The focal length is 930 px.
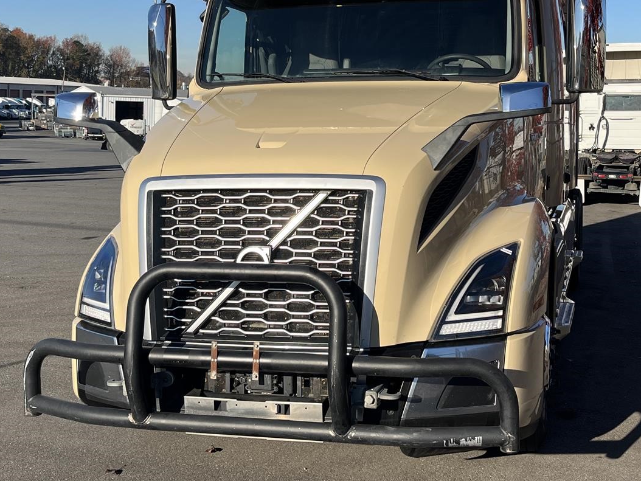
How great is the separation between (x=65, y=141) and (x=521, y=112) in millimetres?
57784

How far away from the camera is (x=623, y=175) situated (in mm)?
19086

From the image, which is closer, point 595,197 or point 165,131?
point 165,131

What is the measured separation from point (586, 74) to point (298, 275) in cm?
314

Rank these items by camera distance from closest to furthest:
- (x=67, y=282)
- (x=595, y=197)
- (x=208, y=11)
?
(x=208, y=11)
(x=67, y=282)
(x=595, y=197)

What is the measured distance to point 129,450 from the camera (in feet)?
17.1

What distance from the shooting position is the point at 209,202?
421cm

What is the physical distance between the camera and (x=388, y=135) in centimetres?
434

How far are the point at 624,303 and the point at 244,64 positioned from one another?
5.27 meters

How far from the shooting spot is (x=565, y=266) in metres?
6.52

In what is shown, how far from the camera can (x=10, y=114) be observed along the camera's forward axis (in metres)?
77.2

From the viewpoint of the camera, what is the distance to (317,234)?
409cm

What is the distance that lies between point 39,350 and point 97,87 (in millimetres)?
54913

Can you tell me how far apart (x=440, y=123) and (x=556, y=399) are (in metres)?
2.41

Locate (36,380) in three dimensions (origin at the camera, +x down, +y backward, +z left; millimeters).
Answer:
(637, -4421, 1303)

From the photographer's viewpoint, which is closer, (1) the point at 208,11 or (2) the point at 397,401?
(2) the point at 397,401

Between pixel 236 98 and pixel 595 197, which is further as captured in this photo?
pixel 595 197

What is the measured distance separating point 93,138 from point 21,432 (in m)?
57.8

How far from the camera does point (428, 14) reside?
537 centimetres

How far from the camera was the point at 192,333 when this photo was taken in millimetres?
4193

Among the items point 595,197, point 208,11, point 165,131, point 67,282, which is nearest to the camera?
point 165,131

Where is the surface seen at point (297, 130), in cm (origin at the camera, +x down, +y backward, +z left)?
(-53, -449, 11)

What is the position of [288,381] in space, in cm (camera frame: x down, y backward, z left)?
(61, -411, 14)
